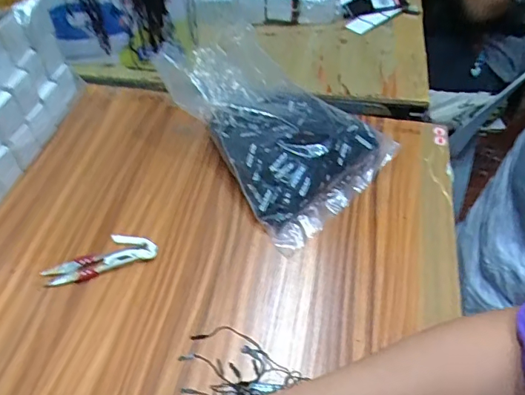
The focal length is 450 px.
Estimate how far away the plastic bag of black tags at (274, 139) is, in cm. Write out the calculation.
Edge pixels: (167, 43), (337, 214)
True size ≈ 28.9 cm
Size in pixels = √((337 − 167)² + (214 − 43)²) = 241 px
Distance = focal length × true size ÷ size in pixels = 450 × 28.9 ÷ 241 = 54.0 cm
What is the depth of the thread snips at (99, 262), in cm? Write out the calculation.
Edge pixels: (42, 276), (151, 240)
True size ≈ 11.3 cm
Size in pixels = √((151 − 42)² + (276 − 240)²) = 115 px
Distance = focal length × true size ÷ size in pixels = 450 × 11.3 ÷ 115 = 44.2 cm
